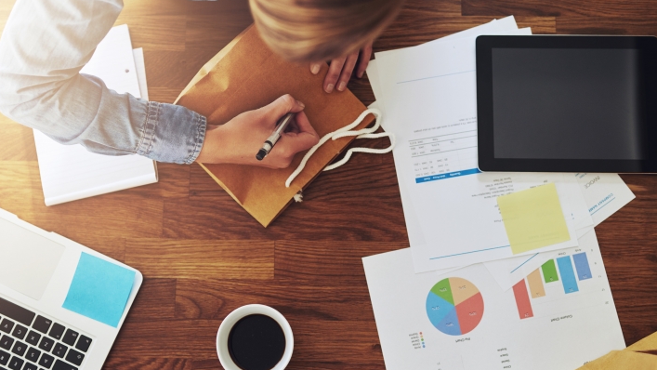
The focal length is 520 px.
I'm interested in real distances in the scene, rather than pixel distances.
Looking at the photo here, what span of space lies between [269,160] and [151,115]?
190 millimetres

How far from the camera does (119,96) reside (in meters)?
0.79

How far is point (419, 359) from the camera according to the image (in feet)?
2.67

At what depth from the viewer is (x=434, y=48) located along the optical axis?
89 cm

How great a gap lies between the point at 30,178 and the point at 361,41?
0.62m

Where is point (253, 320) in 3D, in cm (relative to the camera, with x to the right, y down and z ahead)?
(-11, 21, 79)

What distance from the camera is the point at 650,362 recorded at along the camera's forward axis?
69 centimetres

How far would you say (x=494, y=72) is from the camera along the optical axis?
86 cm

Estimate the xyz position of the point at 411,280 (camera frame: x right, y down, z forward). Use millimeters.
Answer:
(132, 152, 831)

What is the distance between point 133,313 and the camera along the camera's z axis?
0.82m

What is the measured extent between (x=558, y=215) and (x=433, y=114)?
0.26 meters

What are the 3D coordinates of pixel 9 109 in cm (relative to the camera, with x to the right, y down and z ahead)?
(-46, -11, 75)

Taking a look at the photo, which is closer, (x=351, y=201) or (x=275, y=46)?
(x=275, y=46)

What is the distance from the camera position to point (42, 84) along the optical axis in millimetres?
718

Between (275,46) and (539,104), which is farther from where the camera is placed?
(539,104)

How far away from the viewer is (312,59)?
1.92 ft

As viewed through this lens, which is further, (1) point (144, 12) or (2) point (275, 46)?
(1) point (144, 12)

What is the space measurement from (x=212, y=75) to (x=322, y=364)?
490 mm

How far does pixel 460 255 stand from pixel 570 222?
188 millimetres

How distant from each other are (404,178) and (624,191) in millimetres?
360

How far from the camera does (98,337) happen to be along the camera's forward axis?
80cm
